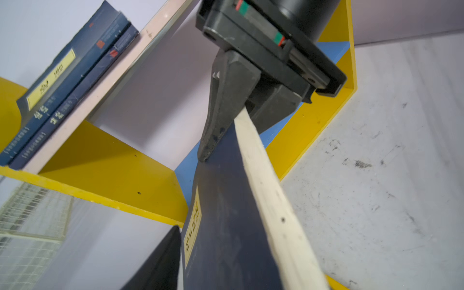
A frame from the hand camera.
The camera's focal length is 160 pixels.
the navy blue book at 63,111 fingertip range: 20 cm.
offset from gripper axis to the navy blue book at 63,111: Left 17 cm / up 4 cm.
